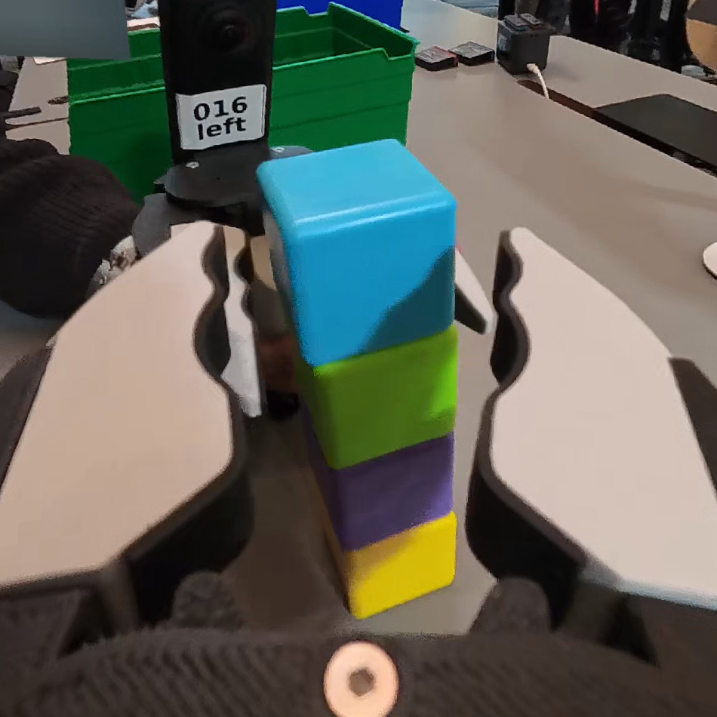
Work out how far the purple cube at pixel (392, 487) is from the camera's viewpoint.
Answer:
19.9 cm.
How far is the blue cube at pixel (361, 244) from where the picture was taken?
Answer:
The camera is 13.6 cm from the blue cube at pixel (361, 244).
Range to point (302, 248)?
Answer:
Maybe 13.3 cm.
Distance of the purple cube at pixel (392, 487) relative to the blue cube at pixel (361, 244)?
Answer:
9.0 cm
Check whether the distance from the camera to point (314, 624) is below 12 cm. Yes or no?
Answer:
no
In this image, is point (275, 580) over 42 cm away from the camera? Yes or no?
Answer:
no
